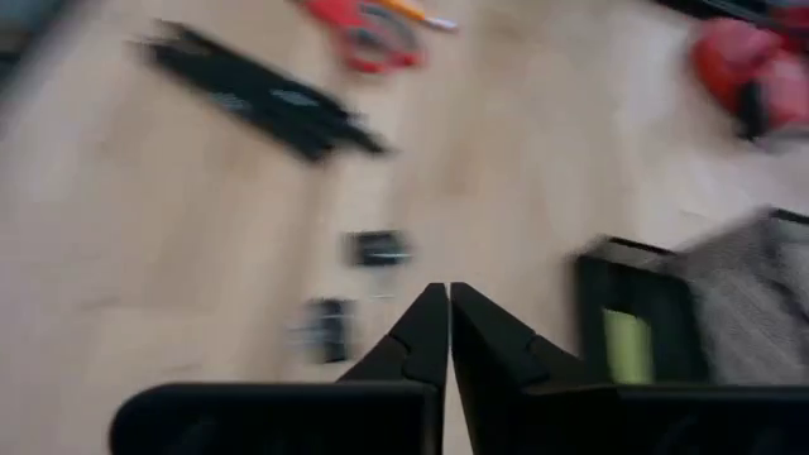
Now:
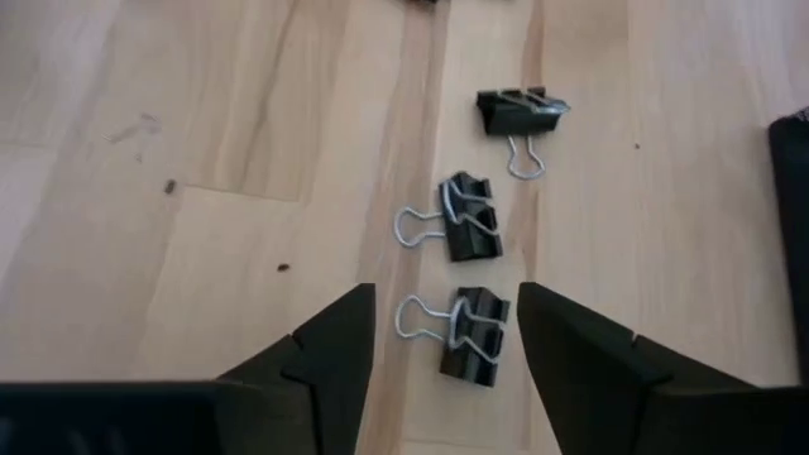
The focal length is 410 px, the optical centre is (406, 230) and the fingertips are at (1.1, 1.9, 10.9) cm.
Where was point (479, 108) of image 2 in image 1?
[351, 246]
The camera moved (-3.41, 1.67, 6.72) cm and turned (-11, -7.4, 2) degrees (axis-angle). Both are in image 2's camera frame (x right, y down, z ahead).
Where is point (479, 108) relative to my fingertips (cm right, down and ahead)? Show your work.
Same point in image 1: (351, 246)
Lens distortion: small
Without the rotation = (351, 246) rotated by (11, 7.4, -2) degrees = (403, 168)
Disparity in x = 403 - 479 = -76 px
Pixels from centre = 403 - 406 = -3 px
Depth = (focal length * move right - pixels from centre * move ahead) / disparity = (410 * (-3.41) - (-3) * 6.72) / (-76) = (-1398.1 - (-20.16)) / (-76) = -1377.94 / (-76) = 18.1 cm
Right of the camera = (x - centre x) * depth / focal length = (479 - 406) * 18.1 / 410 = 3.2 cm
Down from the camera = (y - centre y) * depth / focal length = (108 - 230) * 18.1 / 410 = -5.4 cm
Offset = (right, down, depth) - fingertips = (3.2, -5.4, 18.1) - (1.1, 1.9, 10.9) = (2.1, -7.3, 7.2) cm
Between the fingers? no
